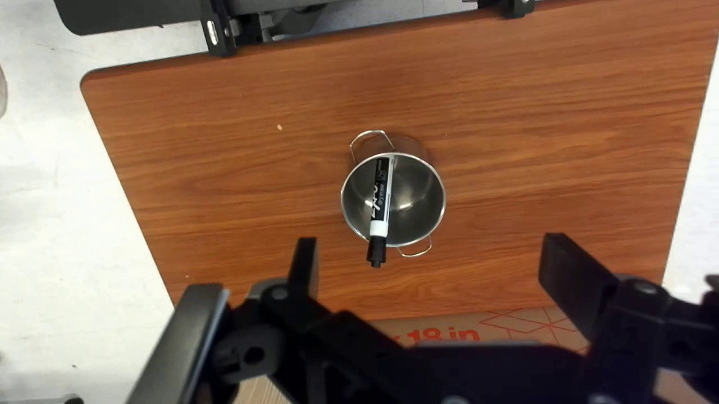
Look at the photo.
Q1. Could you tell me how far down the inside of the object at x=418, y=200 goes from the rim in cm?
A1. 7 cm

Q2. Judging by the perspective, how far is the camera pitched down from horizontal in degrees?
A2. 62°

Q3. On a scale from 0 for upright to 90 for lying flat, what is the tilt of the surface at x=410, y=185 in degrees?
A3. 83°

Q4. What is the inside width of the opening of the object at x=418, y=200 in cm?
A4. 9 cm

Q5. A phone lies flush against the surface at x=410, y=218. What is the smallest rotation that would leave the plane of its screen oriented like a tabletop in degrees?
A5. 88°

